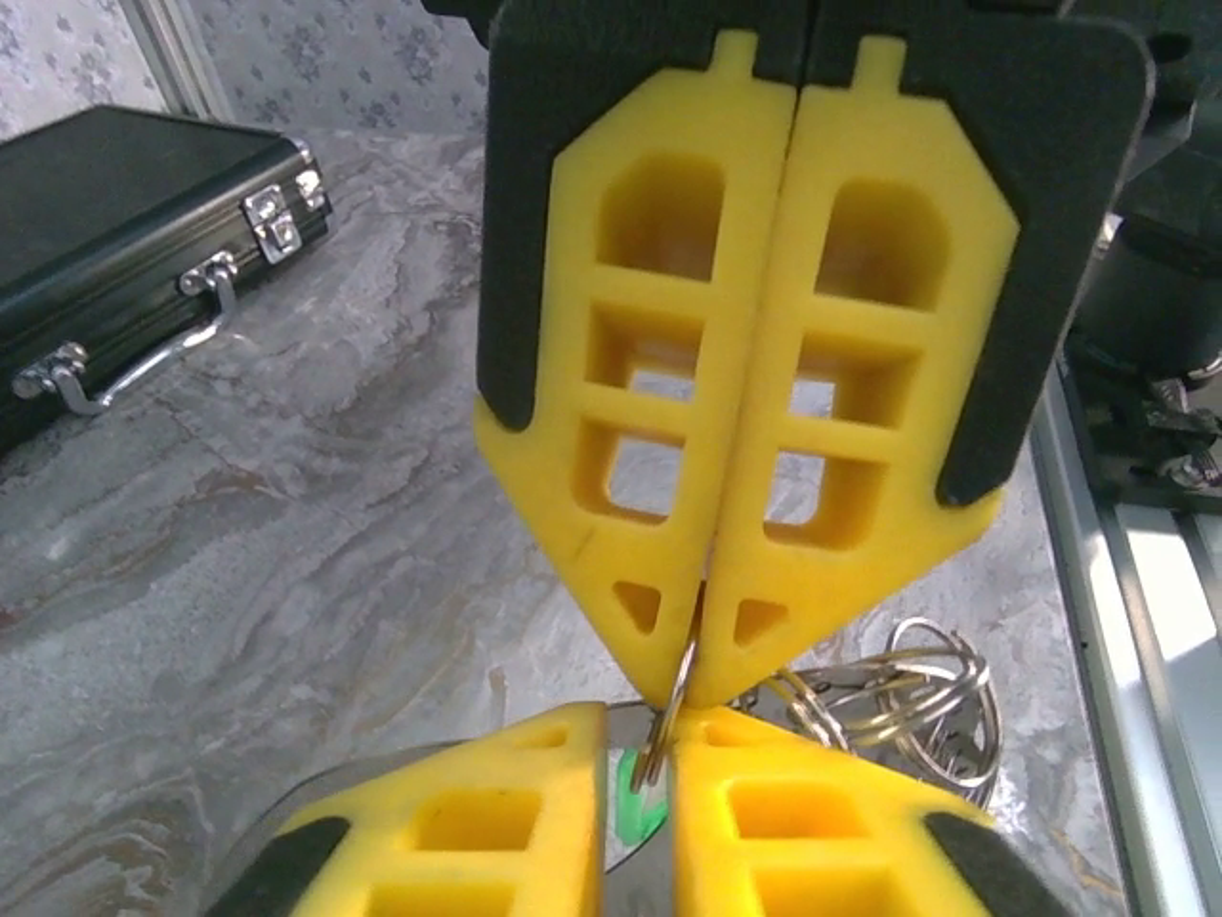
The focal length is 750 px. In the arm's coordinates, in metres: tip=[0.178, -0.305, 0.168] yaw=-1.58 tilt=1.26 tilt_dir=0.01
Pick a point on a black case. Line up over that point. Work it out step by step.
Black case: at (138, 214)
Going straight down, the gripper lands at: (630, 741)
Error right in the picture ≈ -0.263 m
Error up in the picture ≈ 0.325 m
Picture right, in the arm's axes = (cos(yaw), sin(yaw)) = (cos(-1.58), sin(-1.58)) = (-0.009, -1.000)
Picture up, in the arm's axes = (-sin(yaw), cos(yaw)) = (1.000, -0.009)
Move = error right × picture right + error up × picture up = -0.263 × (-0.009, -1.000) + 0.325 × (1.000, -0.009) = (0.327, 0.260) m
Goal = tip + move = (0.178, -0.305) + (0.327, 0.260) = (0.505, -0.045) m
Distance to move = √(0.327² + 0.260²) = 0.418 m
Lined up before moving (within 0.02 m)? 0.418 ≥ 0.02, so no
